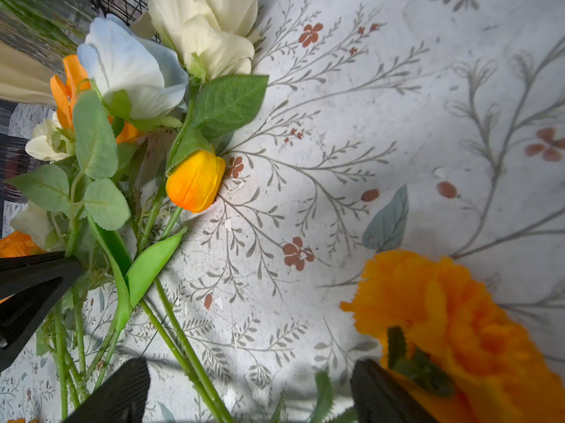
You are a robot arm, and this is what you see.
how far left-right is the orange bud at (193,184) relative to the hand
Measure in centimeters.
Approximately 4.2 centimeters left.

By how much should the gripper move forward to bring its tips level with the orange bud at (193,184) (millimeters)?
106 millimeters in the pointing direction.

